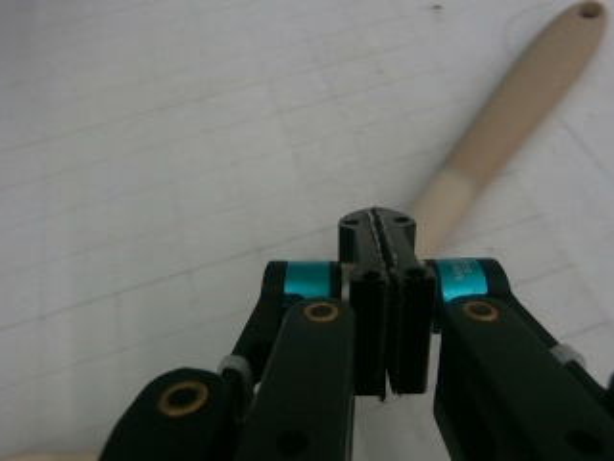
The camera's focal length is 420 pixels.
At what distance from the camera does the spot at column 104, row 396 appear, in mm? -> around 123 millimeters
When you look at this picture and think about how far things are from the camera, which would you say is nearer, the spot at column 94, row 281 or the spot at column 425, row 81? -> the spot at column 94, row 281
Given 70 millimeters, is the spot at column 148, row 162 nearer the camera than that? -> nope
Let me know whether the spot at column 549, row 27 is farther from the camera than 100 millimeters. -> yep
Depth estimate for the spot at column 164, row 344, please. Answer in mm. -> around 129 millimeters
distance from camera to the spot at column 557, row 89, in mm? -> around 162 millimeters
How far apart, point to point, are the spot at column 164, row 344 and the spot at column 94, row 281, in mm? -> around 35 millimeters
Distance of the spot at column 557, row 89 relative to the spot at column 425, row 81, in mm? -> around 53 millimeters
